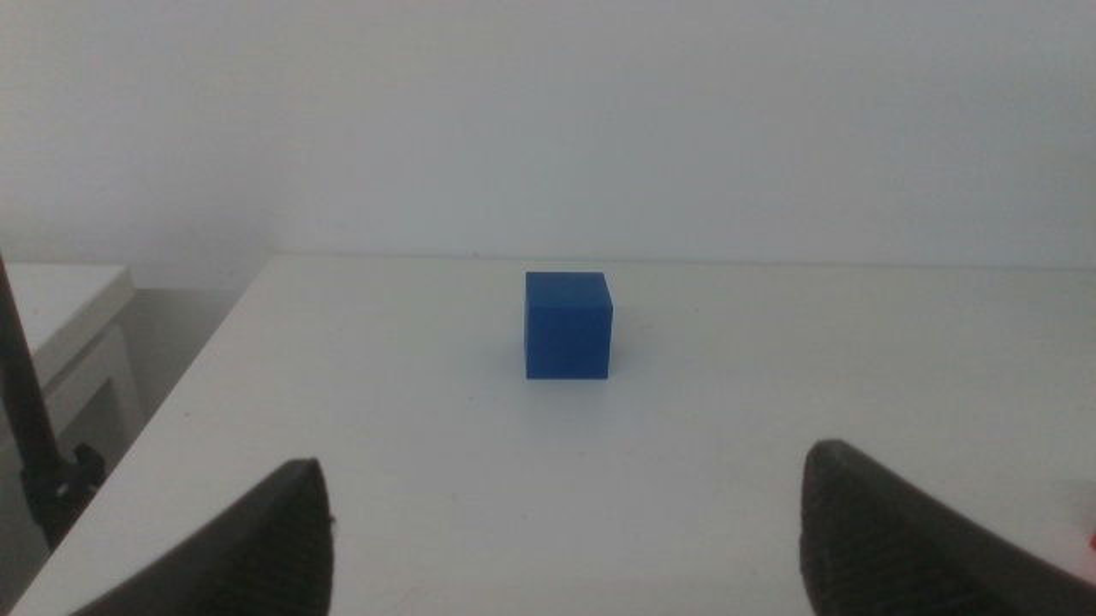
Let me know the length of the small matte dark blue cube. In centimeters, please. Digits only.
7.2
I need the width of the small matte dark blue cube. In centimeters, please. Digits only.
5.1
